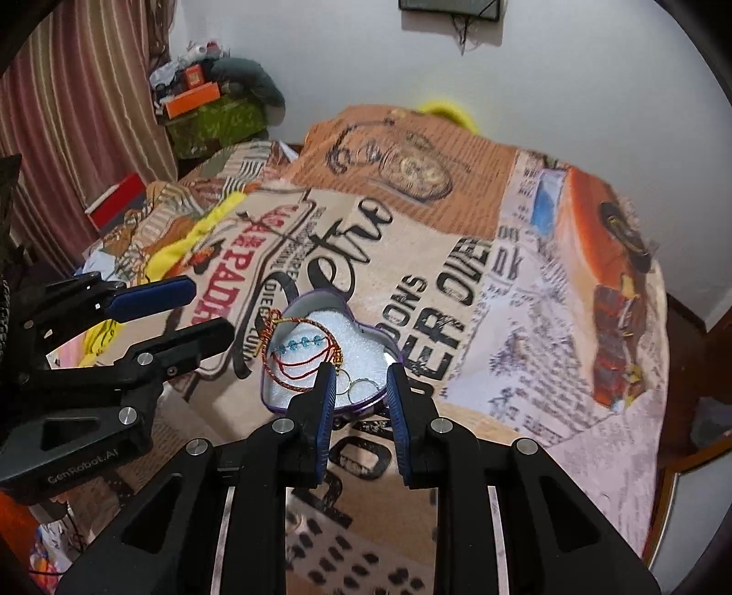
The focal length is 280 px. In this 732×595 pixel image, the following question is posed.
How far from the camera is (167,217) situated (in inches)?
26.01

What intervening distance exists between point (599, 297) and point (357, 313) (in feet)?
1.24

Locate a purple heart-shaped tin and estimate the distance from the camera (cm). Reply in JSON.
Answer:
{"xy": [320, 300], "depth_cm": 22.2}

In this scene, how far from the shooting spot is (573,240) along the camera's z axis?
14.90 inches

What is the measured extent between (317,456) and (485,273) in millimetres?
261

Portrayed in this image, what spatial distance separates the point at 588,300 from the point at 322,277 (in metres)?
0.36

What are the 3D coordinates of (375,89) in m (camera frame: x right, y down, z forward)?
(0.088, -0.987, 1.040)

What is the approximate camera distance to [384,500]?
13.8 centimetres

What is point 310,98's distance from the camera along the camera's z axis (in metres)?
1.19

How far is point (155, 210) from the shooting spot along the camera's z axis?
2.237ft

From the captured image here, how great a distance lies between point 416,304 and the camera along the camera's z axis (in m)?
0.24

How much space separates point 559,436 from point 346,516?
0.564 ft

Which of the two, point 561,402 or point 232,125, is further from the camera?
point 232,125

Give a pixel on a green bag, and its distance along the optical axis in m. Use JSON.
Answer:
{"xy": [215, 119], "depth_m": 1.078}

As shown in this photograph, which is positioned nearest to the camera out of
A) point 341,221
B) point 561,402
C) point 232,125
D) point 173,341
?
point 173,341

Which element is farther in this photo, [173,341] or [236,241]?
[236,241]

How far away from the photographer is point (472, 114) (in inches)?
37.02

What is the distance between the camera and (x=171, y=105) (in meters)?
0.88

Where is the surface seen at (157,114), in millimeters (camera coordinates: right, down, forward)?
(-1127, -1060, 1021)
